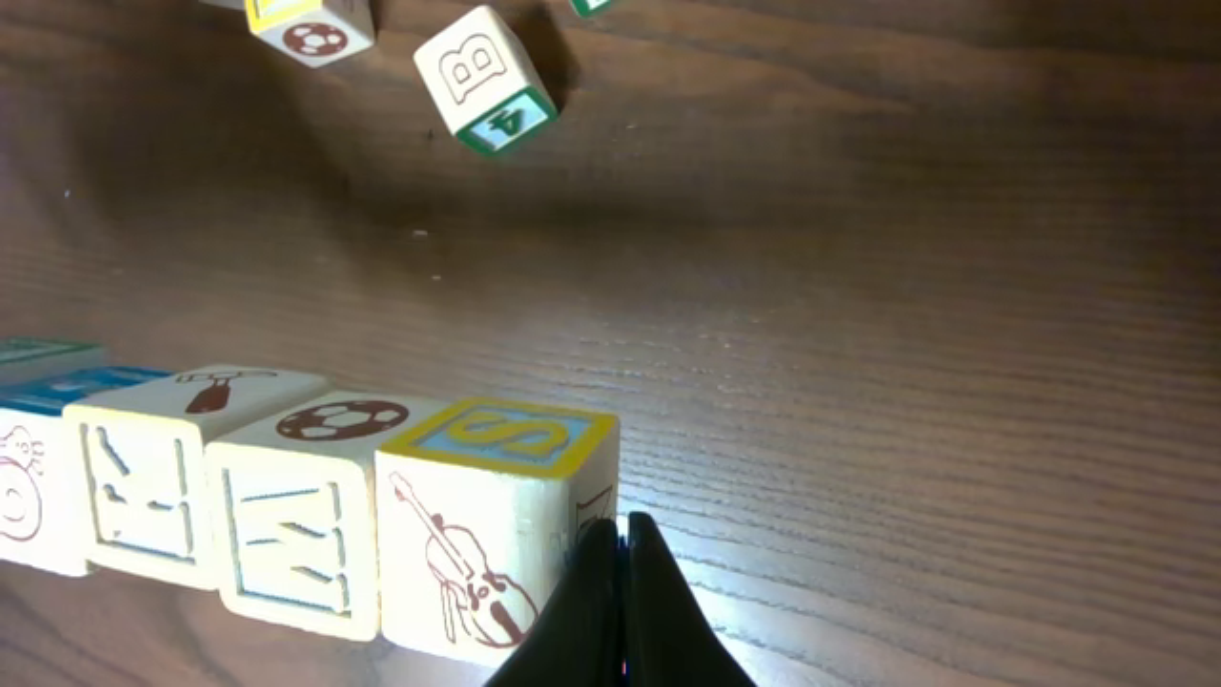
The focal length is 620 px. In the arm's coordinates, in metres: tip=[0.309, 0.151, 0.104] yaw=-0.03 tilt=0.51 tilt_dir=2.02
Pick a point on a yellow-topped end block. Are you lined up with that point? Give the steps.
Yellow-topped end block: at (485, 516)
Where the gripper would land: (690, 453)
Offset right in the picture ≈ -0.013 m
Offset up in the picture ≈ 0.011 m (measured parallel to the ground, though from here the point appears below the landing spot)
Picture right, in the arm's axes = (cos(yaw), sin(yaw)) = (cos(-0.03), sin(-0.03)) = (1.000, -0.030)
Picture up, in the arm's axes = (-sin(yaw), cos(yaw)) = (0.030, 1.000)
Move = offset right × picture right + offset up × picture up = -0.013 × (1.000, -0.030) + 0.011 × (0.030, 1.000) = (-0.013, 0.011) m
Goal = tip + move = (0.309, 0.151) + (-0.013, 0.011) = (0.296, 0.162) m
Distance to move = √((-0.013)² + 0.011²) = 0.017 m
Lined up (within 0.02 m)? 0.017 < 0.02, so yes
